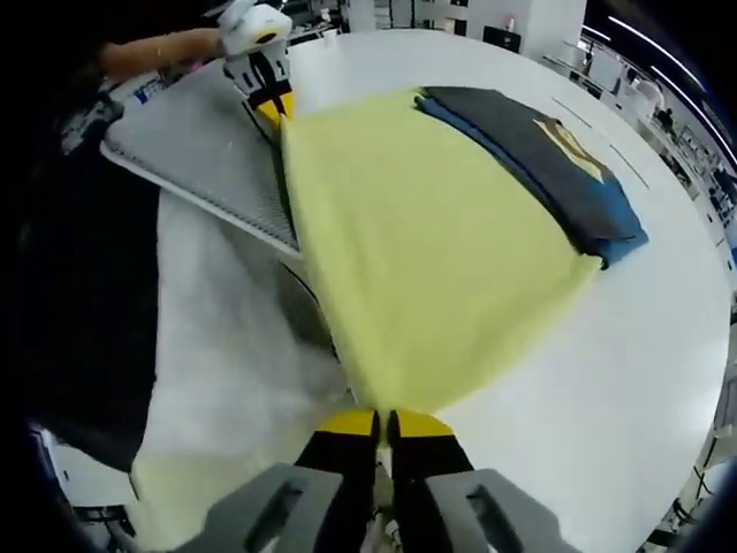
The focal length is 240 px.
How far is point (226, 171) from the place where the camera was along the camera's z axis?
0.140 meters

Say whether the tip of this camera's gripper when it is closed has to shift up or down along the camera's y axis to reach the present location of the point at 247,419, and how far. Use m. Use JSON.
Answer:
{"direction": "down", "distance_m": 0.061}

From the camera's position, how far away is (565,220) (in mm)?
163

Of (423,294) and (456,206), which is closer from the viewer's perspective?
(423,294)

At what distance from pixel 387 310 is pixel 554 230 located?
151 mm

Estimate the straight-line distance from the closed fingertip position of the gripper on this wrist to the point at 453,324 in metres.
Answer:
0.049

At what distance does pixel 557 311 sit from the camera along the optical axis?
0.441 ft

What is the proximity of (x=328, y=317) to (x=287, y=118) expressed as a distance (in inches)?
10.66

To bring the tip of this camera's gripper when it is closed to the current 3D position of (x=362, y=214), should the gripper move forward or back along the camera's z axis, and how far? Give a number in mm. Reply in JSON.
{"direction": "forward", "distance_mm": 31}

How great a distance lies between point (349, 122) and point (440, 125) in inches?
3.87

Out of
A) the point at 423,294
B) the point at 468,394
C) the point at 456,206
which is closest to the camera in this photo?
the point at 468,394

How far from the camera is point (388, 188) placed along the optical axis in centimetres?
16.9

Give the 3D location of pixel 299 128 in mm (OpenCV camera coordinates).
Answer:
(-88, -184, 210)

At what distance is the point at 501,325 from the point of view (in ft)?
0.424

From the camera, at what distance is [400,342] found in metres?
0.126

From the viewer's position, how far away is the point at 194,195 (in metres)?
0.104

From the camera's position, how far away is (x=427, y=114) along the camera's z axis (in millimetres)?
222

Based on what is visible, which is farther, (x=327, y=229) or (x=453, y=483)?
(x=327, y=229)

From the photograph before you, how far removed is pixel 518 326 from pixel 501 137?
214 millimetres

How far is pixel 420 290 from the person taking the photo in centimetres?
13.8

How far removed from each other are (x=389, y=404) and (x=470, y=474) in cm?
6.5

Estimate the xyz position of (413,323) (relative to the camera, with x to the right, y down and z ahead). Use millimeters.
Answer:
(18, 15, 130)

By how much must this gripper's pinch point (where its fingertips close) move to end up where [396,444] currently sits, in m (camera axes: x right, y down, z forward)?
(-0.005, 0.000, -0.049)

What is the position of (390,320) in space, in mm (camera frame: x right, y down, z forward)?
(6, 13, 131)

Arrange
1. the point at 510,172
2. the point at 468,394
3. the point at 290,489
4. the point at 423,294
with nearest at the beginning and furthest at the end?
the point at 290,489, the point at 468,394, the point at 423,294, the point at 510,172

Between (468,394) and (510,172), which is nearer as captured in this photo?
(468,394)

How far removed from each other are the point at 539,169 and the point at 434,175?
0.122 metres
